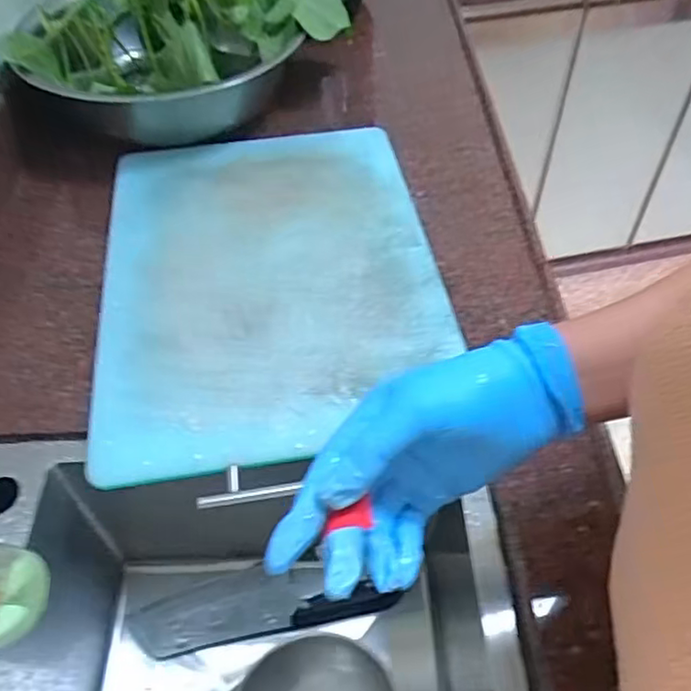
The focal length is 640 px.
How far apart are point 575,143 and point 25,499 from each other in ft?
4.436

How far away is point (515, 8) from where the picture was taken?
1.177 meters

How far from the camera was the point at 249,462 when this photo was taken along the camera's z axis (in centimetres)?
49.9

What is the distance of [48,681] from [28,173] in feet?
1.738

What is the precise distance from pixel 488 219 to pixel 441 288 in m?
0.147

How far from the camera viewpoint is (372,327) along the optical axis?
0.575 metres

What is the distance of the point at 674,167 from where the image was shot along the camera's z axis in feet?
5.248

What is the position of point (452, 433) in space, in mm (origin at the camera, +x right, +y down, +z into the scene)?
(53, 43, 317)

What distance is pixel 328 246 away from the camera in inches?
25.40

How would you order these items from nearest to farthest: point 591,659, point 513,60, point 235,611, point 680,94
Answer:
point 591,659 < point 235,611 < point 513,60 < point 680,94

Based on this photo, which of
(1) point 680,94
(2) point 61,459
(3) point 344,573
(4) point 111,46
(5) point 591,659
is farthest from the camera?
(1) point 680,94

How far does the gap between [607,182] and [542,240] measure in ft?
0.686

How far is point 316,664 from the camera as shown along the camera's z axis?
51.4cm

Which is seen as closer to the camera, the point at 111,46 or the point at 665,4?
the point at 111,46

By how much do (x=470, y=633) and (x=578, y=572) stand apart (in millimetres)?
234

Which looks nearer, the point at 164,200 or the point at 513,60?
the point at 164,200

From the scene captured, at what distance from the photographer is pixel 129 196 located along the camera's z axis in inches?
26.66

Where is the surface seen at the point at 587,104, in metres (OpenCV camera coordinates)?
(0.515, -0.514, 1.364)

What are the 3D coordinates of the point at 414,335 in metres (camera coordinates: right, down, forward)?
(0.061, -0.009, 0.568)

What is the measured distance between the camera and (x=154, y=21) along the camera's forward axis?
81.5 cm

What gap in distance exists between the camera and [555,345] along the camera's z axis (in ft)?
1.074

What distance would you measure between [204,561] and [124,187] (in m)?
0.406
